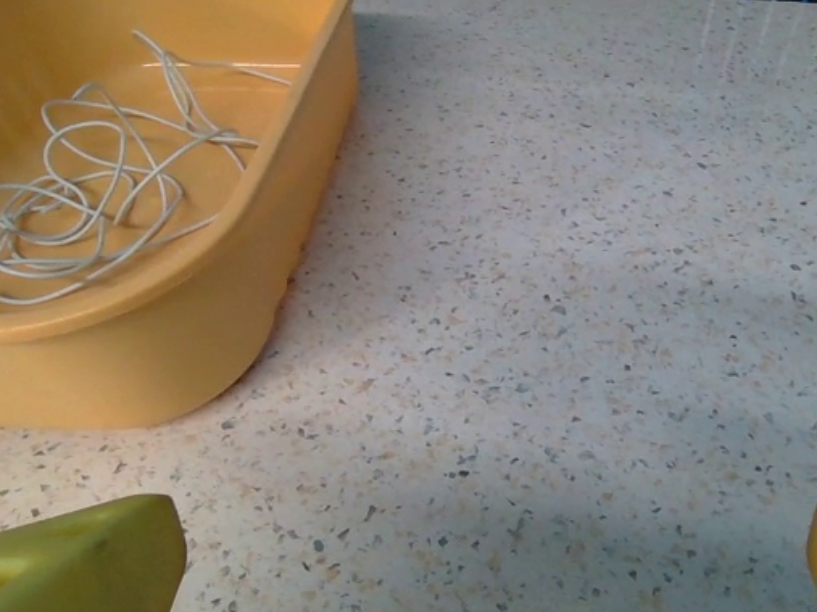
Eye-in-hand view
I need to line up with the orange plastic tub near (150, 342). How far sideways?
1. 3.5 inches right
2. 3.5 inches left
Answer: 2
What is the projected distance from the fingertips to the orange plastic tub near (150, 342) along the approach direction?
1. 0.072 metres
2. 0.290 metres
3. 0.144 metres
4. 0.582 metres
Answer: 1
